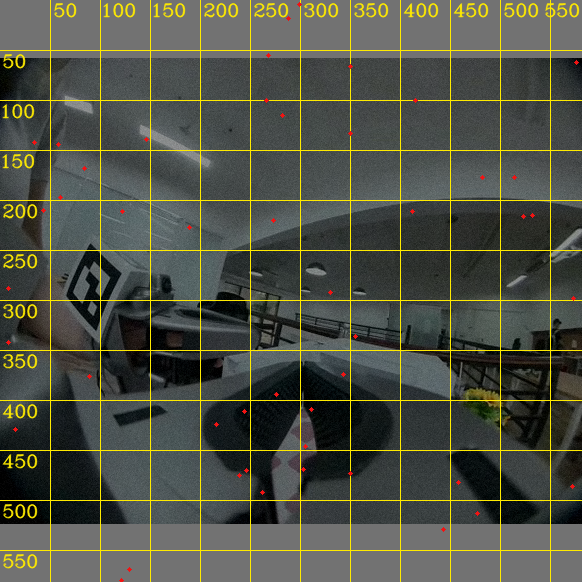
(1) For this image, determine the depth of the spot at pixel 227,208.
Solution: 3.15 metres
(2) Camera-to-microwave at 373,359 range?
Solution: 0.41 metres
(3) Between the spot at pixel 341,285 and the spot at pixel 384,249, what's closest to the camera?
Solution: the spot at pixel 384,249
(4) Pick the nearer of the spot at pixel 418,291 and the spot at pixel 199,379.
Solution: the spot at pixel 199,379
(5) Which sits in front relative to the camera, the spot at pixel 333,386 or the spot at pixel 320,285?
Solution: the spot at pixel 333,386
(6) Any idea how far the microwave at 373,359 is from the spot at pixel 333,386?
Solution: 0.43 metres
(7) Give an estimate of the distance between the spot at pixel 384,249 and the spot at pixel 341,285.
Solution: 2.67 metres
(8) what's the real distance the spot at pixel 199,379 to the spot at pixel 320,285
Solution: 6.40 metres
